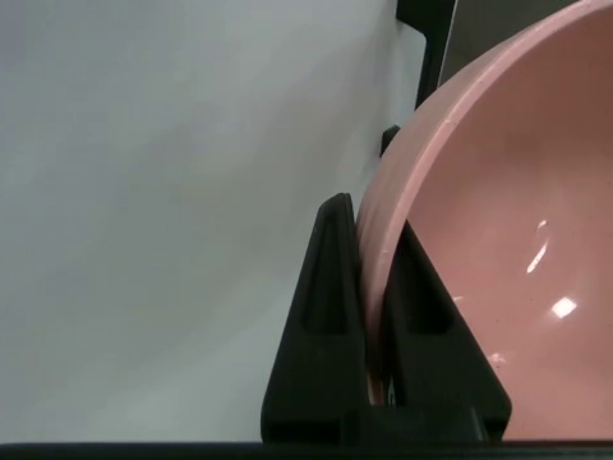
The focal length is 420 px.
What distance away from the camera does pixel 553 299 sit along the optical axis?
163 mm

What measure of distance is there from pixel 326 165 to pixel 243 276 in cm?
6.4

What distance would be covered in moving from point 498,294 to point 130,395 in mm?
165

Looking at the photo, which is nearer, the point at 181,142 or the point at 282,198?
the point at 181,142

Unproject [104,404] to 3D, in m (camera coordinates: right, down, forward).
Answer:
(-0.086, 0.075, 0.181)

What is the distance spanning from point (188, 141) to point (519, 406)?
0.507ft

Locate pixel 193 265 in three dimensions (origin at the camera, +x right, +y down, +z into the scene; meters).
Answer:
(-0.044, 0.014, 0.167)

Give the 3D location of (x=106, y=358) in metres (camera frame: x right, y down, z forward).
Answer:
(-0.077, 0.050, 0.165)

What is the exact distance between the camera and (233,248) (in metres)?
0.18

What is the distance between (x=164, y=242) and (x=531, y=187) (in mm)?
136

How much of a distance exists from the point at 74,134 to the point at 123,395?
0.414 feet

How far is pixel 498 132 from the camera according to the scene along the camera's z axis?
0.436 ft

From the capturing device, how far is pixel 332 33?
145 mm

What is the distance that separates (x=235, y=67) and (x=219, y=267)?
0.09 metres

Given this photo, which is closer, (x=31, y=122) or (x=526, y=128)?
(x=31, y=122)

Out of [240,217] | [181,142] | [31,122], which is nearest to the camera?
[31,122]

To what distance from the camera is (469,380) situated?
64 millimetres

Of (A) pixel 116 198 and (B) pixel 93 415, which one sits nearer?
(A) pixel 116 198

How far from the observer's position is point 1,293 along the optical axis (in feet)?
0.40

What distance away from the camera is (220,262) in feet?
0.58

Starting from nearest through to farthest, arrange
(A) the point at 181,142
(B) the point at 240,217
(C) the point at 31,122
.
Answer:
(C) the point at 31,122
(A) the point at 181,142
(B) the point at 240,217

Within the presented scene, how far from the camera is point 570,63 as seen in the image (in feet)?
0.38

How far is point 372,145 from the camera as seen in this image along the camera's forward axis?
0.21 meters
